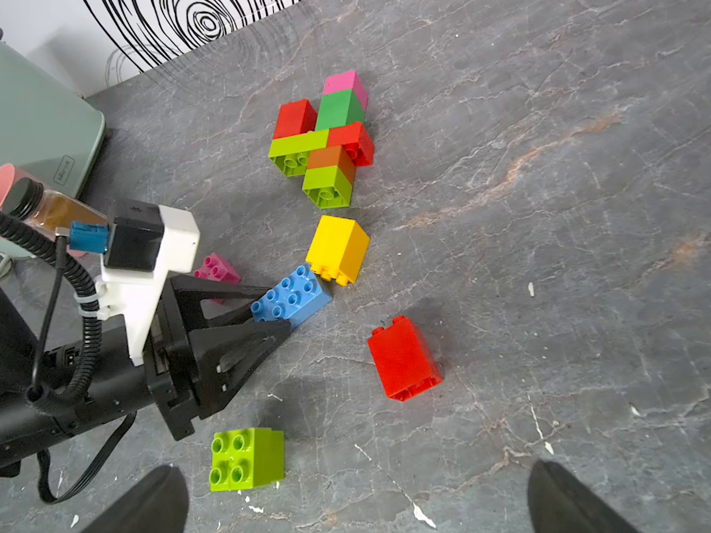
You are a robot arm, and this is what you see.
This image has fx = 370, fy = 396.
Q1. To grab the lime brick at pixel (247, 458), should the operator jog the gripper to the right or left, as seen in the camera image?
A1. Left

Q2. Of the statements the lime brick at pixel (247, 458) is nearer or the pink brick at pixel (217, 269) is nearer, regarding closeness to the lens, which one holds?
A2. The lime brick is nearer

